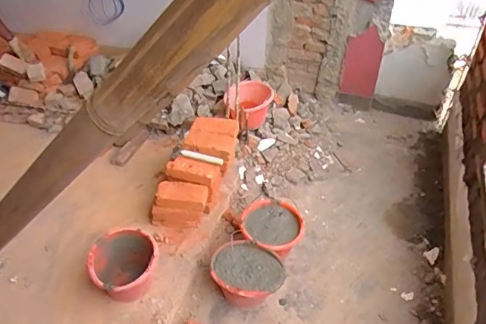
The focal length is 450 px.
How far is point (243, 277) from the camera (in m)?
1.550
